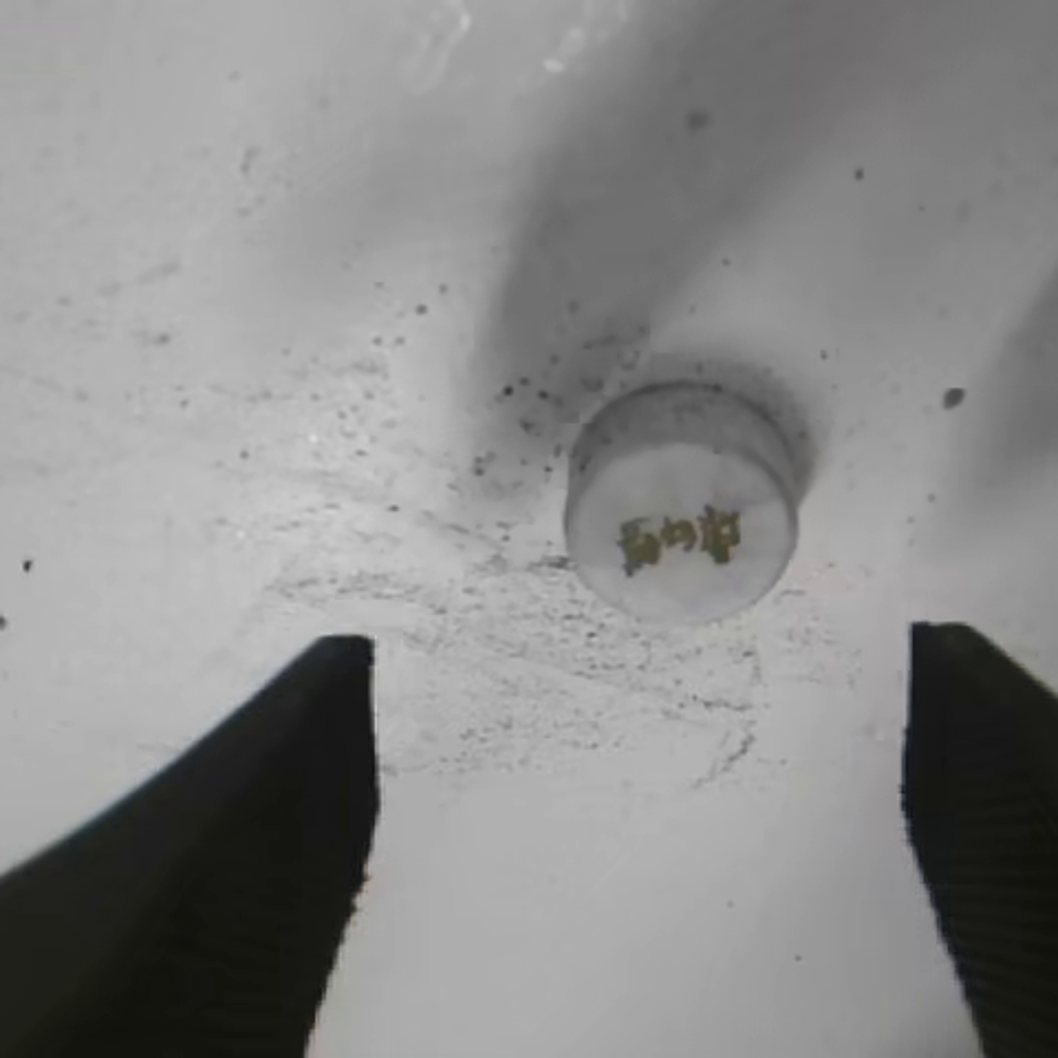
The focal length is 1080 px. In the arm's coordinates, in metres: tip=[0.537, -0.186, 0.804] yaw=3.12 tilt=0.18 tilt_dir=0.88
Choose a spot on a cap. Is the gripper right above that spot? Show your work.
Cap: pixel (682, 501)
Going straight down, the gripper lands at: (659, 608)
Offset right in the picture ~ 0.003 m
Offset up in the picture ~ 0.017 m
Picture right, in the arm's axes = (cos(yaw), sin(yaw)) = (cos(3.12), sin(3.12)) = (-1.000, 0.022)
Picture up, in the arm's axes = (-sin(yaw), cos(yaw)) = (-0.022, -1.000)
Move = offset right * picture right + offset up * picture up = 0.003 * (-1.000, 0.022) + 0.017 * (-0.022, -1.000) = (-0.003, -0.017) m
Target = tip + move = (0.537, -0.186) + (-0.003, -0.017) = (0.534, -0.203) m
Length of the move = sqrt((-0.003)**2 + (-0.017)**2) = 0.017 m
Lined up (within 0.02 m)? 0.017 < 0.02, so yes
